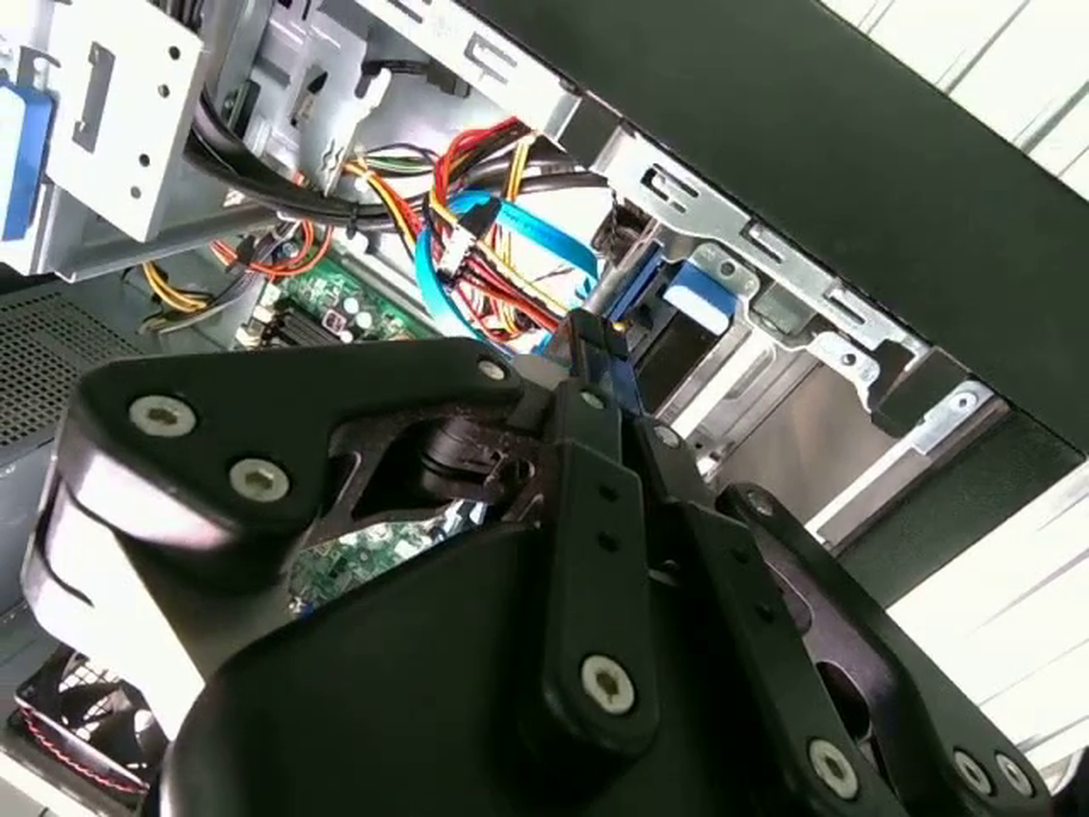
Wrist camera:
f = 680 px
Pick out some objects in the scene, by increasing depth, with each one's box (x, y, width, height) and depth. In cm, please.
1. blue plastic latch: [664, 262, 73, 73], 15.5 cm
2. red and yellow wire bundle: [429, 117, 136, 225], 17.3 cm
3. black cable bundle: [158, 0, 446, 231], 22.8 cm
4. red and yellow wire bundle: [345, 158, 77, 89], 25.7 cm
5. green circuit board: [262, 260, 172, 82], 34.6 cm
6. green circuit board: [289, 521, 147, 90], 43.0 cm

